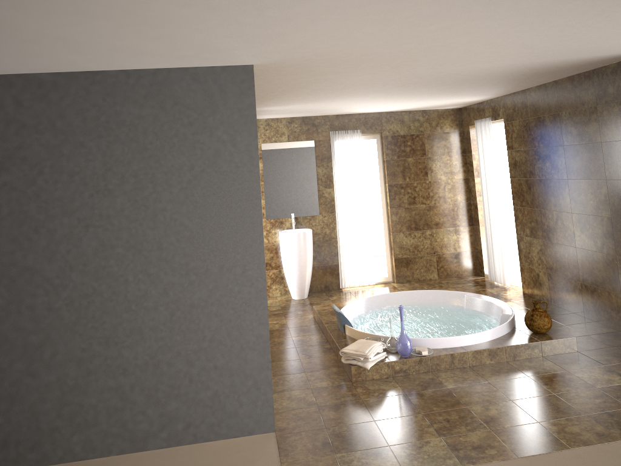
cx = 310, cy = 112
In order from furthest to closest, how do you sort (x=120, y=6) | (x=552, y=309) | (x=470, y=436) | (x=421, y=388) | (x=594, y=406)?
(x=552, y=309) > (x=421, y=388) > (x=594, y=406) > (x=470, y=436) > (x=120, y=6)

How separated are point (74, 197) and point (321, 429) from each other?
7.40 ft

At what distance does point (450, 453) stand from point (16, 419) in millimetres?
2678

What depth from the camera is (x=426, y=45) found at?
356 cm

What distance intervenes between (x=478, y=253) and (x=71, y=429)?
5.95 m

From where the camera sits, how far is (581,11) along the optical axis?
297 centimetres

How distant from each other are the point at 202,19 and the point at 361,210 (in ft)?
18.0

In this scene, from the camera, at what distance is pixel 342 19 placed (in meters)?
2.78

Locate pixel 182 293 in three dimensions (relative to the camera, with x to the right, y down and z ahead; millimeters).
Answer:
(-857, 1214, 3517)

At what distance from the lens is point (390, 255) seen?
25.4 ft

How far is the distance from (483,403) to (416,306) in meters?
2.33

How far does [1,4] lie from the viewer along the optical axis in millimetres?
2202

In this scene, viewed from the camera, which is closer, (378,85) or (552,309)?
(378,85)

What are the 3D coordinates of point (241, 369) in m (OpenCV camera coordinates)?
(-0.46, 1.73, 3.52)

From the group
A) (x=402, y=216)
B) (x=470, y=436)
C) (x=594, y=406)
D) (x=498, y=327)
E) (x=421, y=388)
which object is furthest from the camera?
(x=402, y=216)

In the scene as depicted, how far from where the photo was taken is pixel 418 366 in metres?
4.31

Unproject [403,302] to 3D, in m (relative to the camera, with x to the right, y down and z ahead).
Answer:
(1.09, 2.23, 6.14)

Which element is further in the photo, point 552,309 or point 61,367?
point 552,309

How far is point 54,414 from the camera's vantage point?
3.32 meters

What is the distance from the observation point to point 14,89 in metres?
3.51

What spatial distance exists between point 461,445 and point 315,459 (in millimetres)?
884

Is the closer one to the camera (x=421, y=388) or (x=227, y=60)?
(x=227, y=60)

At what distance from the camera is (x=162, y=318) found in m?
3.48
